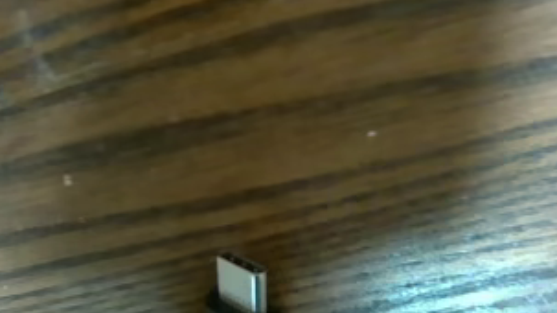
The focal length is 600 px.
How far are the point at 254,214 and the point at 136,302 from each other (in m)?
0.023

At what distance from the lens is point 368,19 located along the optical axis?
0.072 m

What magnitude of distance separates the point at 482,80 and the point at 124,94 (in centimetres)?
4.5

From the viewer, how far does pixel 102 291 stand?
0.087 meters

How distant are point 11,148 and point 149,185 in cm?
1.9

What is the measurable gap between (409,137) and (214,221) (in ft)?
0.093

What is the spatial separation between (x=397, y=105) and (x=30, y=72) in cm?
4.7

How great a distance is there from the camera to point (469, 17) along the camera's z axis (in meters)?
0.071

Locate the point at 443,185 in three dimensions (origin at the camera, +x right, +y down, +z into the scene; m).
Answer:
(0.022, 0.004, 0.079)

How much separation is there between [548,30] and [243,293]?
5.1 centimetres

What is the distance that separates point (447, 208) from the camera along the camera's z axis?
0.263 feet

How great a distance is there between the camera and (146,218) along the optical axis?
0.271 feet

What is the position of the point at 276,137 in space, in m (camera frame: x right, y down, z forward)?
(0.000, -0.002, 0.078)

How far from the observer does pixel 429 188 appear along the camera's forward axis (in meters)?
0.079

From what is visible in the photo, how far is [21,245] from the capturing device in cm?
8.5

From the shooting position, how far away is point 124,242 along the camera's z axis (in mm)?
84

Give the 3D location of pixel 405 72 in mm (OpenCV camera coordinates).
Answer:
(15, -10, 74)

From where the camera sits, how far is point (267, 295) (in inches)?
3.39
